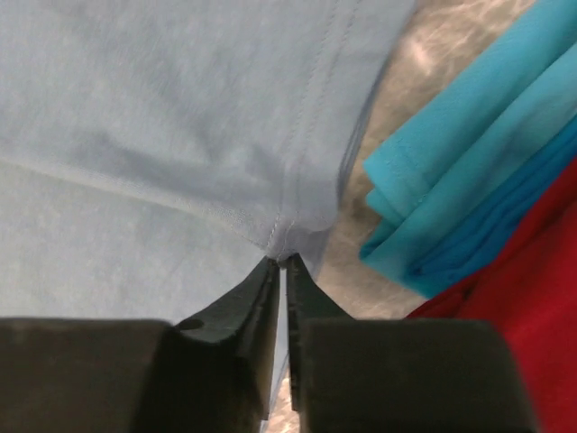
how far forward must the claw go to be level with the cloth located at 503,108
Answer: 28 millimeters from the fingertips.
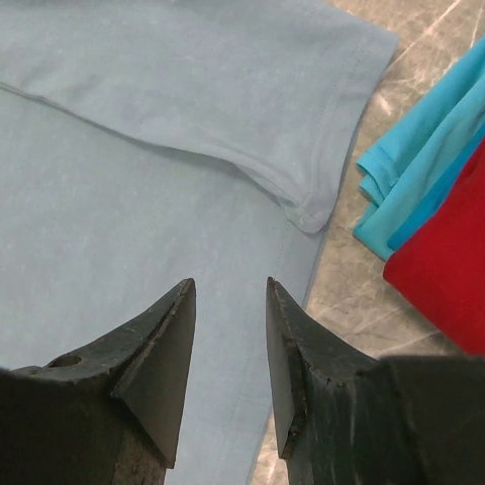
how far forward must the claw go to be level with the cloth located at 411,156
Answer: 117 millimeters from the fingertips.
